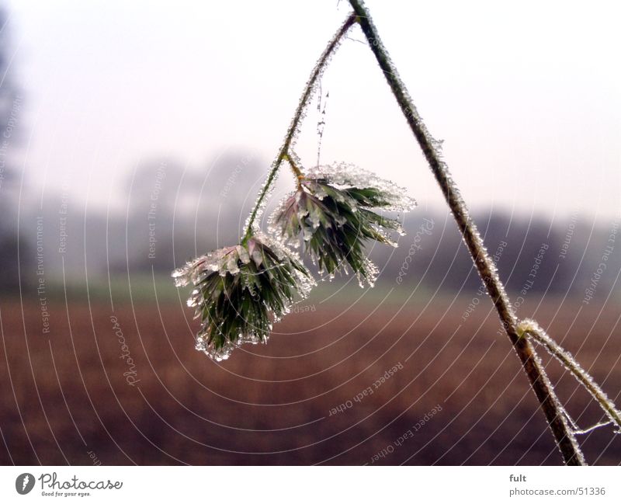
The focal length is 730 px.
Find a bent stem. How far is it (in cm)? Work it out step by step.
Position in the image: (297, 120)
Edge pixels: (241, 241), (352, 13)
Span in pixels = √((352 - 241)² + (241 - 13)²) = 254 px
Real span ≈ 2.6 cm
Depth = focal length × real span / span in pixels = 730 × 2.6 / 254 = 7.5 cm
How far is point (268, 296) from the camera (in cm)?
7.9
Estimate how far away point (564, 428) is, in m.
0.078
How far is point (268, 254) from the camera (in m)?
0.079
